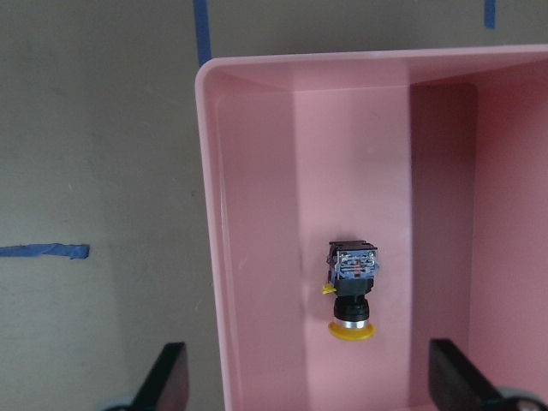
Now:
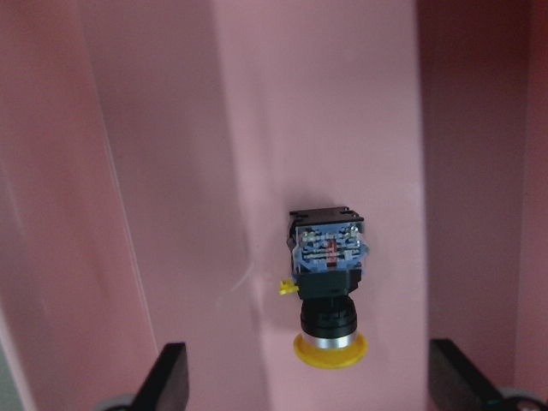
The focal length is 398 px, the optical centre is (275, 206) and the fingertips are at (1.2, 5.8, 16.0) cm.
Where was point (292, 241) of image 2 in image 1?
[331, 260]
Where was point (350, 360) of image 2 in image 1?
[365, 335]
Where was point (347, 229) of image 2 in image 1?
[367, 254]
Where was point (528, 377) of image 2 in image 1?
[478, 351]
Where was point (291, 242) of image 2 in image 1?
[331, 261]
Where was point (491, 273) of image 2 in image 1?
[452, 286]
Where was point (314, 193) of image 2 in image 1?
[344, 231]
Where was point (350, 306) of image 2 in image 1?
[366, 302]
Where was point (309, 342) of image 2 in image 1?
[339, 324]
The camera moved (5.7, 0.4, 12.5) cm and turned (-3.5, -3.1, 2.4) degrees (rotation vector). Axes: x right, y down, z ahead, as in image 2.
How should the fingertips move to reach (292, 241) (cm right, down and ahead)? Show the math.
Same point in image 1: (331, 260)
Lens distortion: small
Corrected for the turn = (331, 260) rotated by (3.5, 3.1, -2.4) degrees = (354, 233)
Parallax in x = 354 - 292 = 62 px
Pixels from centre = 354 - 275 = 79 px
Depth = (focal length × move right - pixels from centre × move ahead) / parallax = (398 × 5.7 - 79 × 12.5) / 62 = (2268.6 - 987.5) / 62 = 1281.1 / 62 = 20.7 cm
Right of the camera = (x - centre x) × depth / focal length = (292 - 275) × 20.7 / 398 = 0.9 cm
Down from the camera = (y - centre y) × depth / focal length = (241 - 206) × 20.7 / 398 = 1.8 cm
From the fingertips = (right, down, depth) - fingertips = (0.9, 1.8, 20.7) - (1.2, 5.8, 16.0) = (-0.3, -4.0, 4.7) cm
Between the fingers? no
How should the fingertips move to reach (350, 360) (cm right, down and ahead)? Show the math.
Same point in image 1: (365, 335)
Lens distortion: small
Corrected for the turn = (365, 335) rotated by (3.5, 3.1, -2.4) degrees = (391, 306)
Parallax in y = 306 - 360 = -54 px
Pixels from centre = 306 - 206 = 100 px
Depth = (focal length × move down - pixels from centre × move ahead) / parallax = (398 × 0.4 - 100 × 12.5) / (-54) = (159.2 - 1250) / (-54) = -1090.8 / (-54) = 20.2 cm
Right of the camera = (x - centre x) × depth / focal length = (350 - 275) × 20.2 / 398 = 3.8 cm
Down from the camera = (y - centre y) × depth / focal length = (360 - 206) × 20.2 / 398 = 7.8 cm
From the fingertips = (right, down, depth) - fingertips = (3.8, 7.8, 20.2) - (1.2, 5.8, 16.0) = (2.6, 2.0, 4.2) cm
Between the fingers? no
